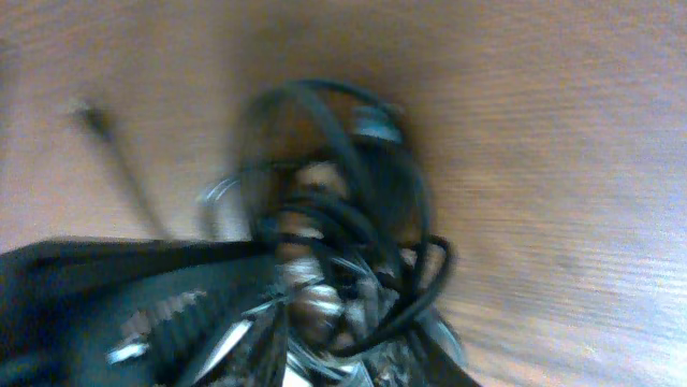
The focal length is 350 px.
Input: closer to camera: the spot at (553, 313) or the spot at (122, 233)?
Output: The spot at (553, 313).
Input: Where along the depth axis is the spot at (637, 262), counting from the camera? [centimeters]
Output: Roughly 9.2 cm.
Input: depth from camera for the spot at (357, 53)
[centimeters]
Output: Roughly 11.5 cm.
Input: Depth to the spot at (419, 161), please. [centimeters]
Output: Roughly 11.4 cm.
Input: what is distance of the spot at (39, 30) to the camera
[centimeters]
Output: Roughly 20.9 cm.
Input: Depth reading at the spot at (147, 231)? [centimeters]
Output: Roughly 20.7 cm.
Input: Measure how far the spot at (419, 161) and the spot at (637, 262) are from each other. [centimeters]
Output: Roughly 6.4 cm.
